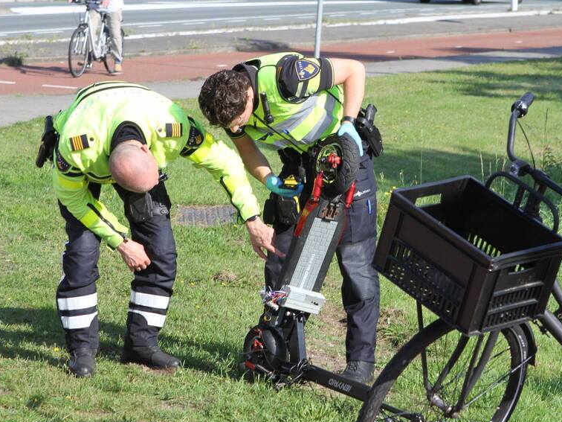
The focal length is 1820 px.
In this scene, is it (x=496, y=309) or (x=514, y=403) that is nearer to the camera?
(x=496, y=309)

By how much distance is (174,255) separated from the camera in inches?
366

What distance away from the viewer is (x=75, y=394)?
870 centimetres

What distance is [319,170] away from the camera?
775 cm

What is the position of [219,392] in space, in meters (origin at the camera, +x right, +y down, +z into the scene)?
(-0.30, 0.88, 8.87)

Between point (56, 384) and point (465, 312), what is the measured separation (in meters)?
3.53

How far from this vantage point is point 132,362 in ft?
31.3

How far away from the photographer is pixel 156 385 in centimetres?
904

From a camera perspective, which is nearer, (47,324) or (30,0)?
(47,324)

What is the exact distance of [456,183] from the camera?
6.93m

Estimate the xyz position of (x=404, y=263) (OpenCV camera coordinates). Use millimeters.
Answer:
(426, 182, 6292)

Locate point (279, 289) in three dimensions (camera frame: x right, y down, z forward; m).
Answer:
(0.00, 0.35, 8.08)

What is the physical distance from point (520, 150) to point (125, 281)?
10.0 meters

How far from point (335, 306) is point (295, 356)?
320cm

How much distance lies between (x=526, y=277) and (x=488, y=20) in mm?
50636

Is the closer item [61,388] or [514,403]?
[514,403]

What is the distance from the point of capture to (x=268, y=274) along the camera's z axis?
919 centimetres

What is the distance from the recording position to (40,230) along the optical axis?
13871mm

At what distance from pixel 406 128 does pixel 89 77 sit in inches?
345

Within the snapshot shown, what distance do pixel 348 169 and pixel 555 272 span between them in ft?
5.59

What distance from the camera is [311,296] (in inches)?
313

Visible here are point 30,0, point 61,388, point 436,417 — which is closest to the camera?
point 436,417

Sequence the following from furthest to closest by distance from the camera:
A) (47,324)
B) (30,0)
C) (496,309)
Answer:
(30,0), (47,324), (496,309)
